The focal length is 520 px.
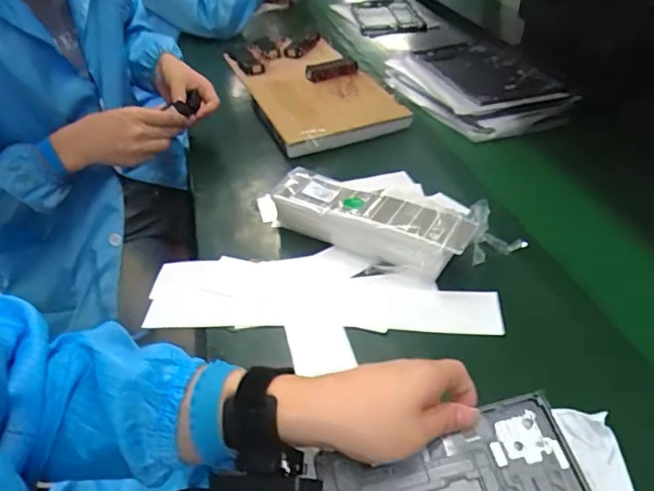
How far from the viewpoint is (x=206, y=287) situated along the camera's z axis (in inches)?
22.90

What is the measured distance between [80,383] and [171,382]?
0.06 m

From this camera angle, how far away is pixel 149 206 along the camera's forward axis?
958 mm

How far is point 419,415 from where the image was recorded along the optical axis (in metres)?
0.33

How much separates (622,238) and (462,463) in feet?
1.55

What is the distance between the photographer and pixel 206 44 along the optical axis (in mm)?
1256

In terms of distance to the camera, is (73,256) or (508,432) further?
(73,256)

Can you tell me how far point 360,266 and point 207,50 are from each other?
34.46 inches

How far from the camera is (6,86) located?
686 millimetres

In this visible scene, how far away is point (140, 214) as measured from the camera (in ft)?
3.11

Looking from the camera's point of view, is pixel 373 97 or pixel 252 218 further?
pixel 373 97

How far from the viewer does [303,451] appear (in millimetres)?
354

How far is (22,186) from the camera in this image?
70.3 cm

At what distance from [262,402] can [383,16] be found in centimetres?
139.8

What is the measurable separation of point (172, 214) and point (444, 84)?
0.56 meters

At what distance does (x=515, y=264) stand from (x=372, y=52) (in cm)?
79.5

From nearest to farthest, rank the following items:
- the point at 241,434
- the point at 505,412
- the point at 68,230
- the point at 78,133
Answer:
1. the point at 241,434
2. the point at 505,412
3. the point at 78,133
4. the point at 68,230

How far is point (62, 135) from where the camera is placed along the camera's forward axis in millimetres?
705

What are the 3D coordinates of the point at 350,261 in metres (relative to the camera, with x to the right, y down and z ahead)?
(0.027, 0.018, 0.607)

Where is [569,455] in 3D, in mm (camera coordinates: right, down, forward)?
(162, 140, 346)

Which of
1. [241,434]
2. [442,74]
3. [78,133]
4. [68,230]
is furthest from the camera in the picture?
[442,74]

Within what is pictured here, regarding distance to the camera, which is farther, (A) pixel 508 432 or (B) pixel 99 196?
(B) pixel 99 196

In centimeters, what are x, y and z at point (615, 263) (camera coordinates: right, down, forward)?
(36.7, 2.3, 65.9)
